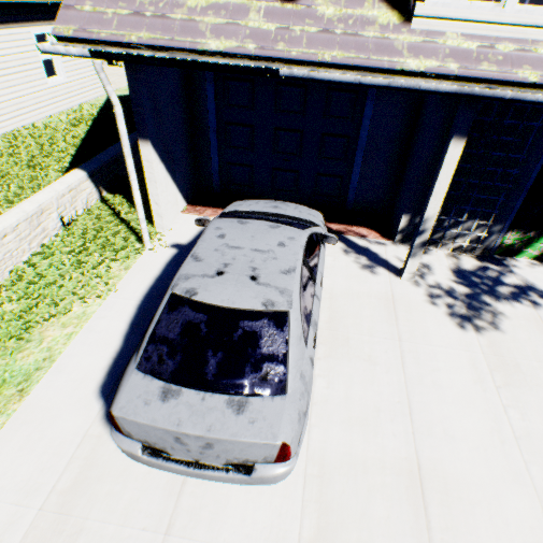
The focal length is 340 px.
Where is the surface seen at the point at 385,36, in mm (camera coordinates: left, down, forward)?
(-1439, -2963, 4179)

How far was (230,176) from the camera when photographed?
846 centimetres

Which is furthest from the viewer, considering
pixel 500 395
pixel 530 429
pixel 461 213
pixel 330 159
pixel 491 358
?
pixel 330 159

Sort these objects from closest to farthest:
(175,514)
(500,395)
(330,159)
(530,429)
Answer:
(175,514)
(530,429)
(500,395)
(330,159)

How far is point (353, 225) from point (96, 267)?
5.31m

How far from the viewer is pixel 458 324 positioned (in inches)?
218

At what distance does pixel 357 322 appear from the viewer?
5.50 metres

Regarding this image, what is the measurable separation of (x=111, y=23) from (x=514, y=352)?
7.38 m

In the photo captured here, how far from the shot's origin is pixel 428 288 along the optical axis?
6189 mm

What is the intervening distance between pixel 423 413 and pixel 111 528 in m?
3.61

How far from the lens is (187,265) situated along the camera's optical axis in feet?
13.0

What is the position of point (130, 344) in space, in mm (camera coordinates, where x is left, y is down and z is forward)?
(1989, 1031, 5026)

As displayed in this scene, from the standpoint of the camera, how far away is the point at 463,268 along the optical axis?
6703 mm

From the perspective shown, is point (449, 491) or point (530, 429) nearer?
point (449, 491)

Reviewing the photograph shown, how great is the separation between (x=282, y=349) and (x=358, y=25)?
4114mm

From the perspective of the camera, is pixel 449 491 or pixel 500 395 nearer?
pixel 449 491

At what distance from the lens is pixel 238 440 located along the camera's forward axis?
9.61 feet

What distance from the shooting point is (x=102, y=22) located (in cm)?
455

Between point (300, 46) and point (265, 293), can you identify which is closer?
point (265, 293)

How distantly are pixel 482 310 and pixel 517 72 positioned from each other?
3651mm

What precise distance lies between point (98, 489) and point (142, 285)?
3103mm

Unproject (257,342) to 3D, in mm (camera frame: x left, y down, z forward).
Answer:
(127, 684, 3372)

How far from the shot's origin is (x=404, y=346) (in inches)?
202
